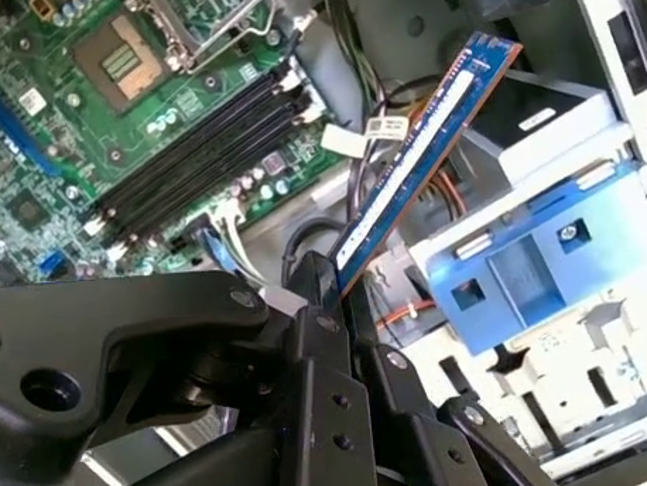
**Question:** Suppose I rotate this shot 90° clockwise to make it portrait. Will the ram sit lower or higher in the frame than the blue drive caddy?
Options: lower | higher
**Answer:** higher

**Question:** If the blue drive caddy slides left in the image, does the sideways gap between it and the ram get smaller?
Options: no | yes
**Answer:** yes

**Question:** Would the ram need a longer hook than the blue drive caddy to pull it in to the camera?
Options: no | yes
**Answer:** no

